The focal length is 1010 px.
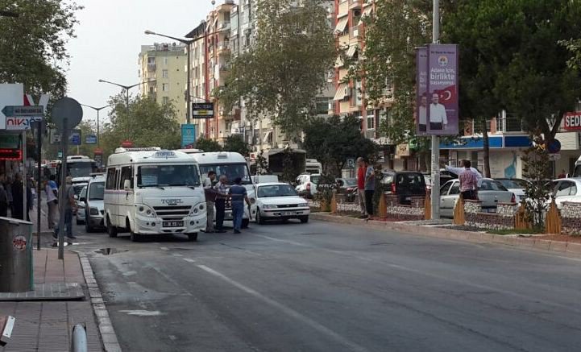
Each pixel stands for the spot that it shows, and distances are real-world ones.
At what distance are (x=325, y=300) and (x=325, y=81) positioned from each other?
5939cm

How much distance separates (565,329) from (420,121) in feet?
65.8

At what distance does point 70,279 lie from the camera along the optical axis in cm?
1574

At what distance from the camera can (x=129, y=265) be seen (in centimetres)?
1919

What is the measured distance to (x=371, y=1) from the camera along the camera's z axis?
70.5m

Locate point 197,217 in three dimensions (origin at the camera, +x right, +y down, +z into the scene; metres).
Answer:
(-2.42, 1.08, 26.20)

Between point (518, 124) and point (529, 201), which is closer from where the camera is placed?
point (529, 201)

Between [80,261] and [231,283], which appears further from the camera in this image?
[80,261]

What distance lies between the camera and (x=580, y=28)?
4181cm

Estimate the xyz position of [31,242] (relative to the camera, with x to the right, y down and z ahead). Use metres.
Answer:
(-3.27, 0.84, 12.77)

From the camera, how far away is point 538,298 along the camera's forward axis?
13.1 meters

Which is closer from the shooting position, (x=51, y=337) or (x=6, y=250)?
(x=51, y=337)

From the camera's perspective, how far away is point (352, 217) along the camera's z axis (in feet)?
113

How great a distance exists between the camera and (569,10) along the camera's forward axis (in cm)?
4197

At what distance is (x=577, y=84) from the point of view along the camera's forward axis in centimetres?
4188

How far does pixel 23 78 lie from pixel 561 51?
22.4 metres

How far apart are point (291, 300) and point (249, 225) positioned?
21680 millimetres

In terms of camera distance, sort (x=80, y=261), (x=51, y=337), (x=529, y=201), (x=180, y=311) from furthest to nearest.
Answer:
(x=529, y=201)
(x=80, y=261)
(x=180, y=311)
(x=51, y=337)

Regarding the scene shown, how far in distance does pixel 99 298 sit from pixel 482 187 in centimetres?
2197

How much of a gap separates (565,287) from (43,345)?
788 centimetres

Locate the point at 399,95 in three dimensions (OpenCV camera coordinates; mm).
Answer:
(5510, -4081, 51312)

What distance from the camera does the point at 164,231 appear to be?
25828 mm

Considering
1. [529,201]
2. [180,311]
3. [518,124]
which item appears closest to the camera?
[180,311]
